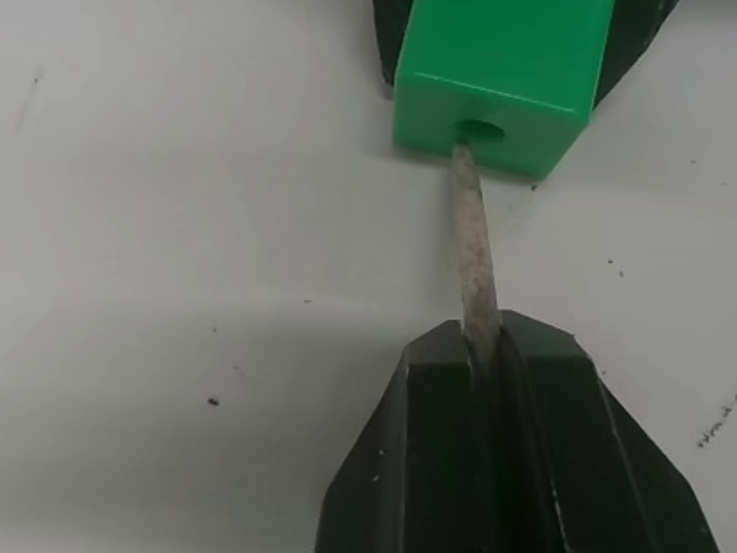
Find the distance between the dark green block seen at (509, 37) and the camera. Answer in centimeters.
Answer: 10.1 cm or so.
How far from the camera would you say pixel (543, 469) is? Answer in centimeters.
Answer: That's 6.3 cm.
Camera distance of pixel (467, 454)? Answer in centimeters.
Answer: The depth is 6.3 cm.
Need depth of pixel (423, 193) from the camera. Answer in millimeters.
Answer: It's about 123 mm away.
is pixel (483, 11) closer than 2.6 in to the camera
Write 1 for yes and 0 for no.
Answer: 0
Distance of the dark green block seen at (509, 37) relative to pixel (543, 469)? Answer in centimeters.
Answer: It's about 6.5 cm.
